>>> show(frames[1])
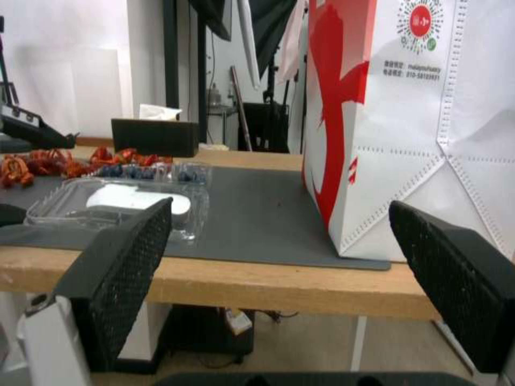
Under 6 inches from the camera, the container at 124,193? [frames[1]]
no
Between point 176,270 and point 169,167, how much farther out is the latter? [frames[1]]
~9.0 inches
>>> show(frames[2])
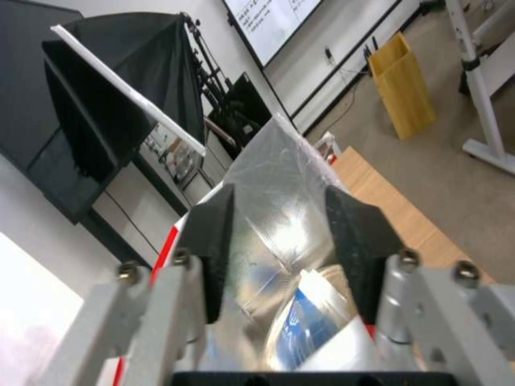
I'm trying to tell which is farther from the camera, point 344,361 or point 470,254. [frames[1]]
point 344,361
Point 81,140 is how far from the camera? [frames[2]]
~35.2 inches
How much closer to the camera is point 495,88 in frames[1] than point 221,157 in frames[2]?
86.9 inches
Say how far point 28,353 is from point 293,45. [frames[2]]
~98.9 inches
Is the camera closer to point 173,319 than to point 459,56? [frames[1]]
no
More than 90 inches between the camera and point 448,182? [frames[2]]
no
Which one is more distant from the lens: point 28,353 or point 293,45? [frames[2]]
point 293,45
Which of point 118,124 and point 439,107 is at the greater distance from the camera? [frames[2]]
point 439,107
